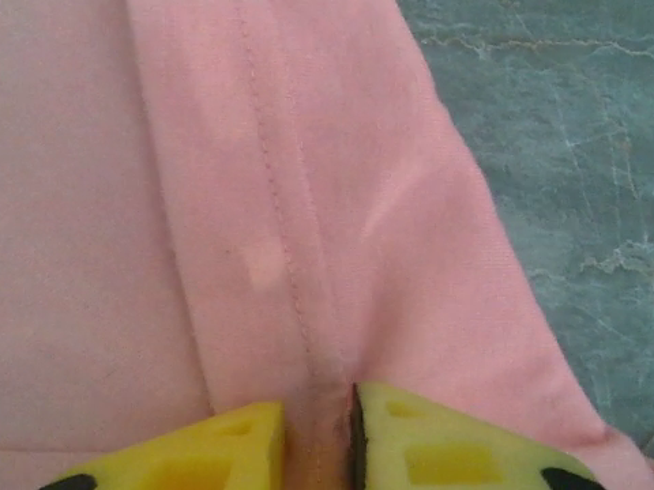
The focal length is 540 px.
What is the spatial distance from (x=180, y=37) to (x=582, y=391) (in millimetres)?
105

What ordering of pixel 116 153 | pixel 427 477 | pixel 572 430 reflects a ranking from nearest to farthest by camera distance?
pixel 427 477 < pixel 116 153 < pixel 572 430

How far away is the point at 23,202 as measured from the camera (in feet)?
0.29

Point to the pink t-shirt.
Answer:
(44, 158)

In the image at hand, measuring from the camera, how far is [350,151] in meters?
0.10

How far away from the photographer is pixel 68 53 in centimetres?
8.8

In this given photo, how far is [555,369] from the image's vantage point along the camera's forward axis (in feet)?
0.36

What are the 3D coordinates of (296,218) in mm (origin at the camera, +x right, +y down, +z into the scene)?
(-5, -5, 95)

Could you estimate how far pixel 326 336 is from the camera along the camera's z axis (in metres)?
0.10

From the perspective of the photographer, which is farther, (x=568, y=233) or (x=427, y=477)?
(x=568, y=233)

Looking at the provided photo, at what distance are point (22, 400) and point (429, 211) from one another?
79 mm

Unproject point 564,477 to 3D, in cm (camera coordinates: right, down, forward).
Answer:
(2.7, 2.7, 6.3)

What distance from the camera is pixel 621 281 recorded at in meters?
0.12

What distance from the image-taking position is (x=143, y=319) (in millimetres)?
92

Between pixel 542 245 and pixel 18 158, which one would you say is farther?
pixel 542 245

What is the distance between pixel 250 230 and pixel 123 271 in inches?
0.90

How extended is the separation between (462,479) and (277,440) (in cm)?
2.6

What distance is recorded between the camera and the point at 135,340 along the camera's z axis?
92mm
